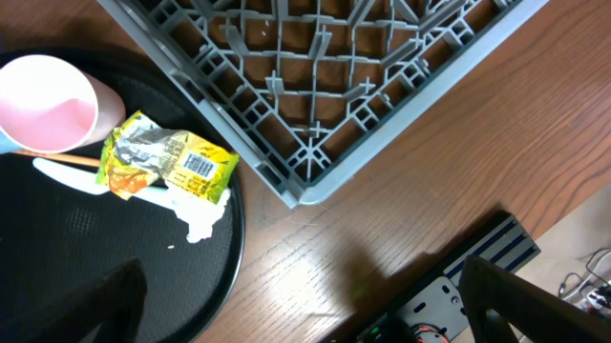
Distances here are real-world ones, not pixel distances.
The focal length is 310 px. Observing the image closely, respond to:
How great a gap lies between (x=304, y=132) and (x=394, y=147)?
4.09 inches

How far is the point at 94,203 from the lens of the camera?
33.5 centimetres

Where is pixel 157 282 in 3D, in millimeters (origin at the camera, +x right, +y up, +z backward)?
(-165, -128, -349)

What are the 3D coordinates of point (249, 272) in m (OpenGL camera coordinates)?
(-0.061, -0.119, -0.358)

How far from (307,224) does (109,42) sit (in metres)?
0.288

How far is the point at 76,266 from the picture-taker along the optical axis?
0.343 metres

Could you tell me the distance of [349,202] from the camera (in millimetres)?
352

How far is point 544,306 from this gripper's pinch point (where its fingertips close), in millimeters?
60

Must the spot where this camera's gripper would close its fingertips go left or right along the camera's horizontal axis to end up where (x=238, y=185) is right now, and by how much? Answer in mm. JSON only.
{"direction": "left", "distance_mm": 68}

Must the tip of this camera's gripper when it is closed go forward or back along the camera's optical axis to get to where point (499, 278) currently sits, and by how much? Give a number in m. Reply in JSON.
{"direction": "back", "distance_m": 0.017}

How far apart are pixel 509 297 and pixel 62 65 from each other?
317 millimetres

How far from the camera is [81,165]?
0.328m

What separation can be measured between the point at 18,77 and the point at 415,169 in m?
0.378

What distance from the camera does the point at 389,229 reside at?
35.7 cm

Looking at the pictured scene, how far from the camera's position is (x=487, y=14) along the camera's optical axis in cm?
32.7

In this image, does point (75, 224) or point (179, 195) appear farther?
point (75, 224)

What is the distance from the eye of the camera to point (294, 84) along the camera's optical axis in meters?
0.330

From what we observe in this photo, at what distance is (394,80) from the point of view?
0.327 m

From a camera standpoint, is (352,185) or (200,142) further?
(352,185)

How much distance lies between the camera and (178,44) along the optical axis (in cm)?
31.6

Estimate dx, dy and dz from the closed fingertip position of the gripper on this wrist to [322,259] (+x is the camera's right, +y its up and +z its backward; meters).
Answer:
(0.023, -0.070, -0.264)

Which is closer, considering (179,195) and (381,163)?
(179,195)

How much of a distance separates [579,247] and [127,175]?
1.698 m

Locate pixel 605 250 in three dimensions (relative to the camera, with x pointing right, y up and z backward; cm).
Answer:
(128.1, -34.1, -130.0)

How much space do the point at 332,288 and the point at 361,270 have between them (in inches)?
1.57
